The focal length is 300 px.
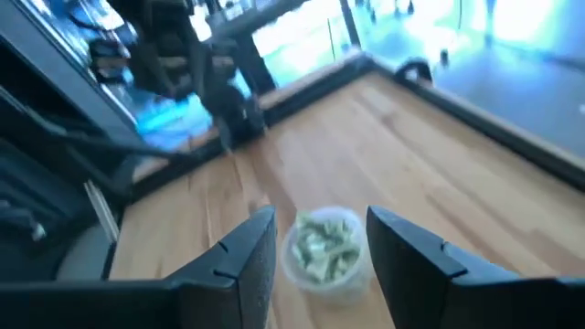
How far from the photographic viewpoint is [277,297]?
1.356 feet

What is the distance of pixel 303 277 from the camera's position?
0.330m

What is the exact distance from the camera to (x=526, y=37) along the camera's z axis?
1974mm

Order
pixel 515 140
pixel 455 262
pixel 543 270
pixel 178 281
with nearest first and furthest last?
pixel 178 281 < pixel 455 262 < pixel 543 270 < pixel 515 140

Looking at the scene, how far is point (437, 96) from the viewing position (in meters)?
0.561

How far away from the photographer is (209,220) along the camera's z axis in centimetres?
58.5

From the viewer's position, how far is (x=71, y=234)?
752 millimetres

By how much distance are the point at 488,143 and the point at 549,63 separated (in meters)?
1.853

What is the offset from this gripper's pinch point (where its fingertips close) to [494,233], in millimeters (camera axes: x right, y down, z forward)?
(232, 65, 251)

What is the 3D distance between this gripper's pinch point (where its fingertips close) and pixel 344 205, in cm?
38.2

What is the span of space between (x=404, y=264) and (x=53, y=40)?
3.664 meters

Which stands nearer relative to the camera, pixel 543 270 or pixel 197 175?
pixel 543 270

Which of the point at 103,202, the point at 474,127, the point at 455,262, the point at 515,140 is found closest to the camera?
the point at 455,262

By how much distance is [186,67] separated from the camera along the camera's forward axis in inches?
15.42

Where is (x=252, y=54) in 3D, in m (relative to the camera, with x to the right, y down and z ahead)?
(-0.162, -0.408, 1.083)

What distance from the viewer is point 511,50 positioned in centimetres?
195.2

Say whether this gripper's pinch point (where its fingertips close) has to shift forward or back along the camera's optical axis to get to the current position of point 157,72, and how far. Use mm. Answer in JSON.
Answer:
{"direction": "forward", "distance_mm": 244}

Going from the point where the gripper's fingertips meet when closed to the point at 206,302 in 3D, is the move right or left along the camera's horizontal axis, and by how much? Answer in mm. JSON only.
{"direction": "left", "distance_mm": 24}

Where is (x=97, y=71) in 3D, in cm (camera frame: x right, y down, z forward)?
(-24.3, -11.4, 35.7)

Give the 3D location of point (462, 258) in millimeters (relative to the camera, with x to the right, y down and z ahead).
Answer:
(37, 21, 66)

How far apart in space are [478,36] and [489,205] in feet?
7.737

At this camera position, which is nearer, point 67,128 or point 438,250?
point 438,250

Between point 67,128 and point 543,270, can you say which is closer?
point 543,270

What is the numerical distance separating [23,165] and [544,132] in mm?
2038

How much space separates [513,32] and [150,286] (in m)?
2.713

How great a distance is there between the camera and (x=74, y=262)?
671 mm

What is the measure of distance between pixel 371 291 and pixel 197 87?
0.336m
